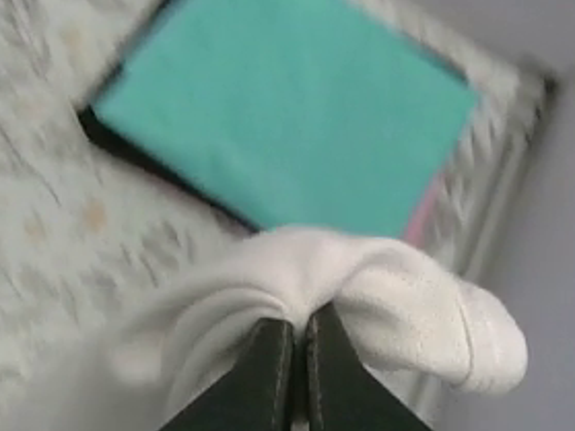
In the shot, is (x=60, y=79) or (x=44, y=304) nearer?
(x=44, y=304)

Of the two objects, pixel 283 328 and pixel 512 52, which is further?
pixel 512 52

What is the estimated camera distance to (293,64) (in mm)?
592

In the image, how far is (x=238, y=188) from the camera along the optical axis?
1.802ft

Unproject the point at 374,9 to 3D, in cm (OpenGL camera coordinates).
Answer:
(7.6, 17.9, -70.3)

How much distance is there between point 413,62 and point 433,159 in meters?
0.080

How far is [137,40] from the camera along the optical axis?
0.623 metres

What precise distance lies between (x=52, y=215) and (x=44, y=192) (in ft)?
0.057

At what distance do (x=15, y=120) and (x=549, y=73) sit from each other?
0.465m

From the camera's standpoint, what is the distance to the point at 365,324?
0.505 ft

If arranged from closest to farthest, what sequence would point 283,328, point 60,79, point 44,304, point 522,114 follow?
point 283,328
point 44,304
point 60,79
point 522,114

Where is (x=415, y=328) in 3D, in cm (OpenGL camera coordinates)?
(2.5, -2.2, -15.6)

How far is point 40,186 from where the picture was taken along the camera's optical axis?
1.866 ft

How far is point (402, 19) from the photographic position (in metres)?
0.713

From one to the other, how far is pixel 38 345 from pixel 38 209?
9.4cm

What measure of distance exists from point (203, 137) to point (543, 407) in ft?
0.926

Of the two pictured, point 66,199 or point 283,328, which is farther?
point 66,199

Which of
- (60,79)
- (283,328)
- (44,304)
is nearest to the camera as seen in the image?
(283,328)

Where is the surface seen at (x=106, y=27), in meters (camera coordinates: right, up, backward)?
(-0.137, 0.142, -0.618)

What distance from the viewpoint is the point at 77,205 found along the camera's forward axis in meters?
0.573

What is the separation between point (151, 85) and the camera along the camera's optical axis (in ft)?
1.809

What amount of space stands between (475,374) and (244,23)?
46.6 centimetres

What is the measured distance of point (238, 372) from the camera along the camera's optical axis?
0.355ft
